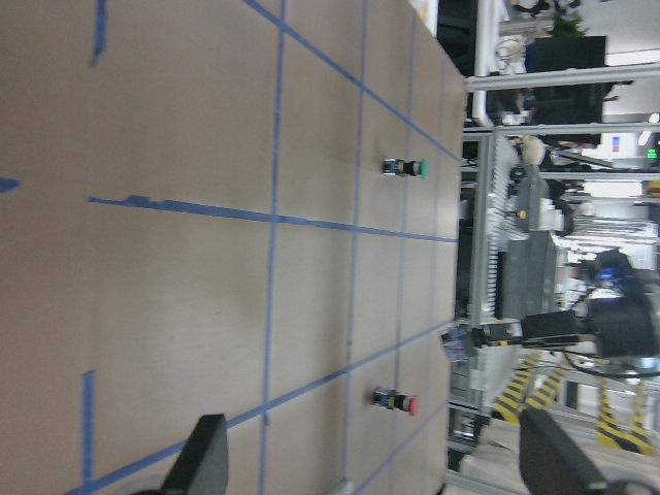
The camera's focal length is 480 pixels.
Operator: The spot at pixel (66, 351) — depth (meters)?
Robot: Approximately 0.37 m.
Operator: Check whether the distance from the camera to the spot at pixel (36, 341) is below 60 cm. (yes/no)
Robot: Yes.
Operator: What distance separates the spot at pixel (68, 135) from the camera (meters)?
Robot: It's about 0.36 m away.
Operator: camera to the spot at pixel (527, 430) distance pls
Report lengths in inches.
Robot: Approximately 5 in.
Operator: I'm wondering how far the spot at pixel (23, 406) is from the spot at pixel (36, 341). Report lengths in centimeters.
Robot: I'd say 5 cm.
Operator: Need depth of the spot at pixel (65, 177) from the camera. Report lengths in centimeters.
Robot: Roughly 36 cm from the viewpoint.
